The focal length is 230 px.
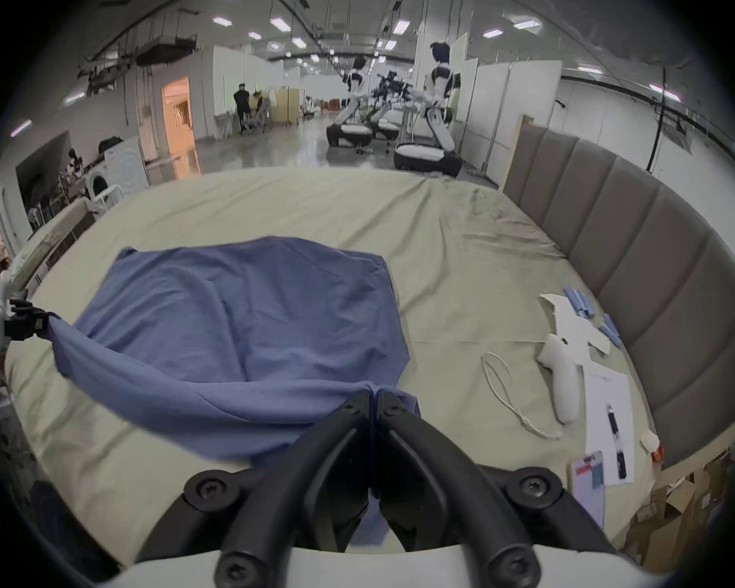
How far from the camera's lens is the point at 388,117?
4.12 m

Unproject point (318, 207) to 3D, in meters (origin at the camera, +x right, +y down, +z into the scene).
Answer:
(-0.121, -0.213, 0.531)

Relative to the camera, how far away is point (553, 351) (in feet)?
0.82

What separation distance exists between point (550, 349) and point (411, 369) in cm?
21.2

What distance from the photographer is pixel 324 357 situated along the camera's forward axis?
24.2 centimetres

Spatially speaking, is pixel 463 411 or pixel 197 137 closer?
pixel 463 411

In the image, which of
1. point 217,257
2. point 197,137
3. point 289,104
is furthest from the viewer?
point 289,104

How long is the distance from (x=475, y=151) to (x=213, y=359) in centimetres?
391.6

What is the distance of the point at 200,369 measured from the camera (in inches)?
8.51

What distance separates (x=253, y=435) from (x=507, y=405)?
27.6 cm

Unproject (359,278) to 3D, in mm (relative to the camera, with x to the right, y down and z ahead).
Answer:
(-12, -21, 316)

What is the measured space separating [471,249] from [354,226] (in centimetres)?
25.5

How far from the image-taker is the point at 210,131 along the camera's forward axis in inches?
179.28

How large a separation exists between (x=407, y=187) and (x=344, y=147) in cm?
324.1

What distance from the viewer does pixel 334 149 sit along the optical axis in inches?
122.33

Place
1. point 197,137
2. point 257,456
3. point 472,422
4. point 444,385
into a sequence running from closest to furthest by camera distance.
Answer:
point 257,456, point 472,422, point 444,385, point 197,137

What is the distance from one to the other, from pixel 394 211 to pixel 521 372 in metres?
0.44

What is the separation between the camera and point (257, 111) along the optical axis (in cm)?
472.0

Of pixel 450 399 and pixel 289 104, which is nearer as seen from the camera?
pixel 450 399

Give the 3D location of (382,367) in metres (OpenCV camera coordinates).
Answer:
(0.017, 0.081, 0.246)

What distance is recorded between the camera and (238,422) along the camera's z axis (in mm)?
154

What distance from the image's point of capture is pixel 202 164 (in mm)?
2856

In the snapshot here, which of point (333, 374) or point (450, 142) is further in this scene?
point (450, 142)
